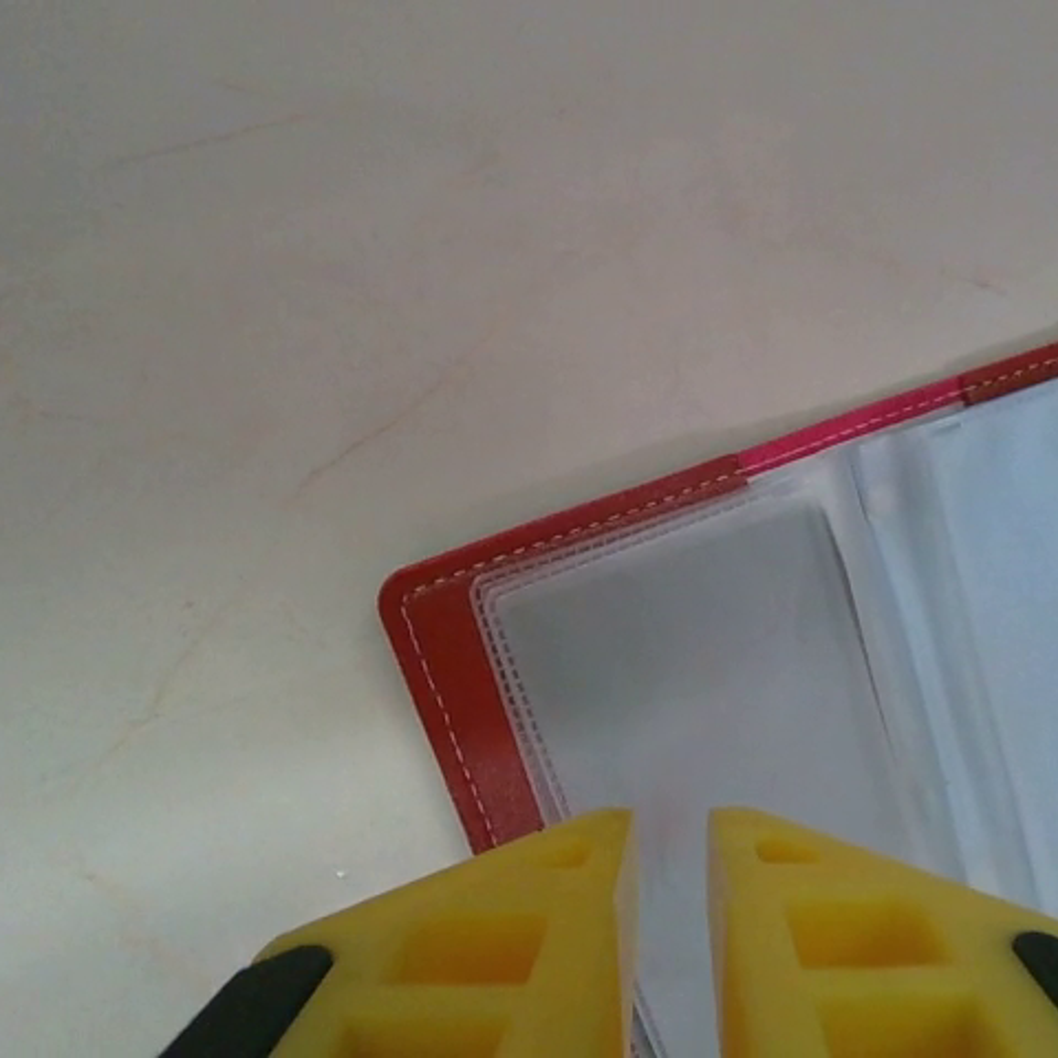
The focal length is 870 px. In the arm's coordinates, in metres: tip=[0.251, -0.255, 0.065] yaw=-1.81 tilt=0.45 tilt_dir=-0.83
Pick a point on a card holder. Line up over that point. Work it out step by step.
Card holder: pixel (977, 627)
Spot straight below the gripper: (595, 724)
Offset right in the image: about 0.068 m
Offset up in the image: about 0.011 m
Image right, in the arm's axes = (cos(yaw), sin(yaw)) = (cos(-1.81), sin(-1.81)) = (-0.237, -0.972)
Image up, in the arm's axes = (-sin(yaw), cos(yaw)) = (0.972, -0.237)
Move = offset right * image right + offset up * image up = 0.068 * (-0.237, -0.972) + 0.011 * (0.972, -0.237) = (-0.005, -0.069) m
Goal = tip + move = (0.251, -0.255) + (-0.005, -0.069) = (0.246, -0.324) m
Distance to move = sqrt((-0.005)^2 + (-0.069)^2) = 0.069 m
Lined up before moving (within 0.02 m)? 0.069 >= 0.02, so no
